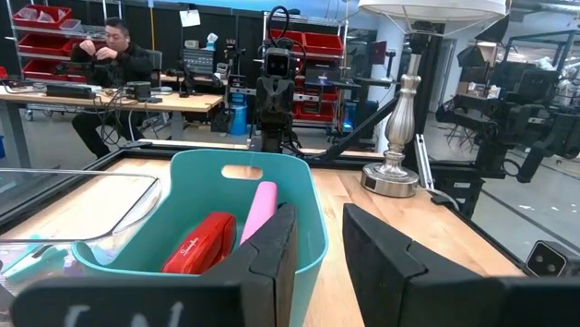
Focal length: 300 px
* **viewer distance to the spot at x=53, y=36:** 174.7 inches
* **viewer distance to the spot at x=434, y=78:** 26.1 inches
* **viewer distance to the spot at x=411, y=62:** 23.5 inches
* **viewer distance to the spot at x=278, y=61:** 22.9 inches
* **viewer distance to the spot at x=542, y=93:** 28.2 inches
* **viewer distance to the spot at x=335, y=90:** 190.6 inches
